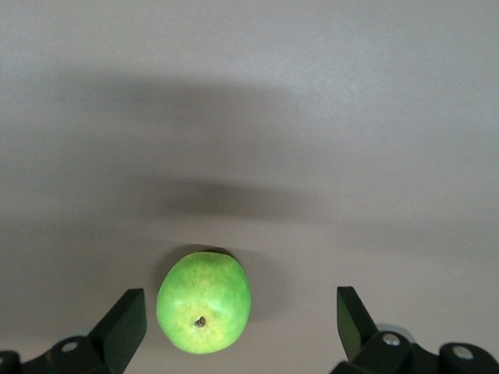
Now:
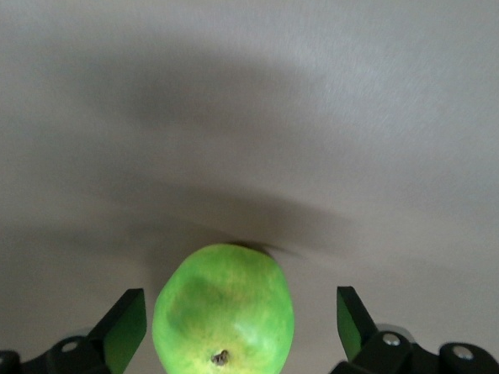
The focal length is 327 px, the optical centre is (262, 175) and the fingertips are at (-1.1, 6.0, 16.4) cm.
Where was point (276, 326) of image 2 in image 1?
[232, 297]
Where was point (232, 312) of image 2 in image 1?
[201, 292]
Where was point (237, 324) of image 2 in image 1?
[205, 299]
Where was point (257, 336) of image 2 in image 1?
[219, 304]
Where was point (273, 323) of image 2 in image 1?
[229, 295]
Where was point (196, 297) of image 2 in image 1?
[179, 286]
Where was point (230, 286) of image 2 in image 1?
[199, 276]
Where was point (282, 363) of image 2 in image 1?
[242, 321]
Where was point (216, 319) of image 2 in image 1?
[192, 298]
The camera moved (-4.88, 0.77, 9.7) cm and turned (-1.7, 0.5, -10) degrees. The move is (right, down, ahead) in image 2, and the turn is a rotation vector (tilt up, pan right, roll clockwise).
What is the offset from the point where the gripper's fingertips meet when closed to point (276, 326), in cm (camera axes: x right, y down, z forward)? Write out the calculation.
In image 1: (232, 297)
Lens distortion: small
With the camera's turn undone = (232, 297) rotated by (1.7, -0.5, 10) degrees = (210, 279)
Shift in x = 210 - 276 = -66 px
Pixels from centre = 210 - 262 = -52 px
Depth = (focal length * move right - pixels from centre * move ahead) / shift = (327 * (-4.88) - (-52) * 9.7) / (-66) = (-1595.76 - (-504.4)) / (-66) = -1091.36 / (-66) = 16.5 cm
Right of the camera = (x - centre x) * depth / focal length = (276 - 262) * 16.5 / 327 = 0.7 cm
Down from the camera = (y - centre y) * depth / focal length = (326 - 175) * 16.5 / 327 = 7.6 cm
From the fingertips = (right, down, depth) - fingertips = (0.7, 7.6, 16.5) - (-1.1, 6.0, 16.4) = (1.8, 1.6, 0.1) cm
Between the fingers? no
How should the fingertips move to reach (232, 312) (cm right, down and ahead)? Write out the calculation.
In image 1: (201, 292)
Lens distortion: small
With the camera's turn undone = (201, 292) rotated by (1.7, -0.5, 10) degrees = (180, 269)
Shift in x = 180 - 232 = -52 px
Pixels from centre = 180 - 262 = -82 px
Depth = (focal length * move right - pixels from centre * move ahead) / shift = (327 * (-4.88) - (-82) * 9.7) / (-52) = (-1595.76 - (-795.4)) / (-52) = -800.36 / (-52) = 15.4 cm
Right of the camera = (x - centre x) * depth / focal length = (232 - 262) * 15.4 / 327 = -1.4 cm
Down from the camera = (y - centre y) * depth / focal length = (312 - 175) * 15.4 / 327 = 6.5 cm
From the fingertips = (right, down, depth) - fingertips = (-1.4, 6.5, 15.4) - (-1.1, 6.0, 16.4) = (-0.3, 0.5, -1.0) cm
Between the fingers? yes
